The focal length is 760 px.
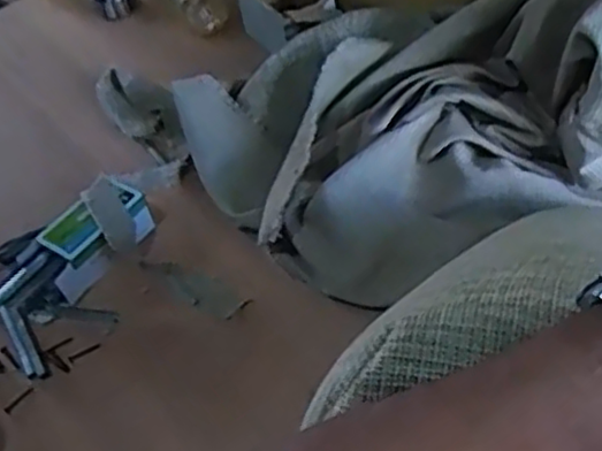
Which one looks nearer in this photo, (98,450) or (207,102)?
(98,450)

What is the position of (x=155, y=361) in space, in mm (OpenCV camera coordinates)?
(-159, 152, 847)

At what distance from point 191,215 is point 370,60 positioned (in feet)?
0.936

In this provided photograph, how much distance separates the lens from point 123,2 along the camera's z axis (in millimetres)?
1273

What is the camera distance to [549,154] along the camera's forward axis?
0.833 meters

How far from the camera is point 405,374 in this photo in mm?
311

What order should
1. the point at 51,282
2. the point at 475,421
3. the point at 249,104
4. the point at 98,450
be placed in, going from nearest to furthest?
the point at 475,421
the point at 98,450
the point at 51,282
the point at 249,104

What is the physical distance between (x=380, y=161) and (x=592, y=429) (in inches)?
24.40

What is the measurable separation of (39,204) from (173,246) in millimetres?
309

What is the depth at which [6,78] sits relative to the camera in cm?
117.4

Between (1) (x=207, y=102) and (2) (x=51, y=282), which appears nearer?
(2) (x=51, y=282)

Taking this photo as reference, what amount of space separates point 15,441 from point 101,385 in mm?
101

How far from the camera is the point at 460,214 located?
2.743 feet

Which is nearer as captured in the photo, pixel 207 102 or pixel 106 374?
pixel 106 374

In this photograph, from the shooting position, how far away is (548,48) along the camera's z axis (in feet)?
2.678

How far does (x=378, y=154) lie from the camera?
2.789 feet

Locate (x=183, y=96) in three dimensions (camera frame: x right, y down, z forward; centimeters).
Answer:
(-14.8, -16.3, 103.0)

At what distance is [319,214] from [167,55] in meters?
0.458

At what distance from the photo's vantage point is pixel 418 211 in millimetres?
850

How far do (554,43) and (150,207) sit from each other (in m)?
0.514

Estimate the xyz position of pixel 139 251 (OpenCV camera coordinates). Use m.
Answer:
(-0.191, 0.033, 0.937)

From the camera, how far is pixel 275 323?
0.843m

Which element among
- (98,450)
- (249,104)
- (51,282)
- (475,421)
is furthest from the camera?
(249,104)
